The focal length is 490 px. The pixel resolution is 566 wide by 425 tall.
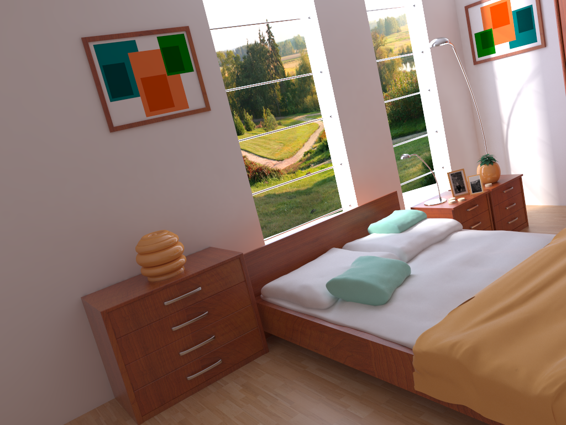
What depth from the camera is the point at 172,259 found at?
2.61m

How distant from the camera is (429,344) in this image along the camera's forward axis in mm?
1898

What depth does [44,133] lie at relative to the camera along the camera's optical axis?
2546 millimetres

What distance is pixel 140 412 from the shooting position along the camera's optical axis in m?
2.46

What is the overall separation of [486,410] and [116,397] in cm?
196

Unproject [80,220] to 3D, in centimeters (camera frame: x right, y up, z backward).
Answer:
(-110, -4, -266)

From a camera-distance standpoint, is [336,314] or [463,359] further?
[336,314]

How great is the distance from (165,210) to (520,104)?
10.5 ft

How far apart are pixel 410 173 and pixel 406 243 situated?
3.62 metres

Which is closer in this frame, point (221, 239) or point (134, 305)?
point (134, 305)

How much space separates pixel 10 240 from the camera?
8.10ft

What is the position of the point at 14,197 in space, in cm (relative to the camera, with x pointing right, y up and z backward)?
(-136, 7, -247)

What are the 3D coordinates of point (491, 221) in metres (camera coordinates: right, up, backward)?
(1.54, -0.07, -3.63)

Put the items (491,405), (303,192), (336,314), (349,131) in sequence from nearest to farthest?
(491,405) < (336,314) < (349,131) < (303,192)

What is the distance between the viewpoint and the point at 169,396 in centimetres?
254

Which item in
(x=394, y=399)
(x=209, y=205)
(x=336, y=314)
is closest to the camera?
(x=394, y=399)

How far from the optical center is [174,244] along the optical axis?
264 cm

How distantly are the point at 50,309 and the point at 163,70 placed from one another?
1475mm

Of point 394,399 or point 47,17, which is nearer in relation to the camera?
point 394,399

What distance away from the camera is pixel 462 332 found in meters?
1.91

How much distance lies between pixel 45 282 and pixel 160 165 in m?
0.89

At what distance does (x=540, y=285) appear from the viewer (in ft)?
6.95

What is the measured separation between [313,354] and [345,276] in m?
0.53
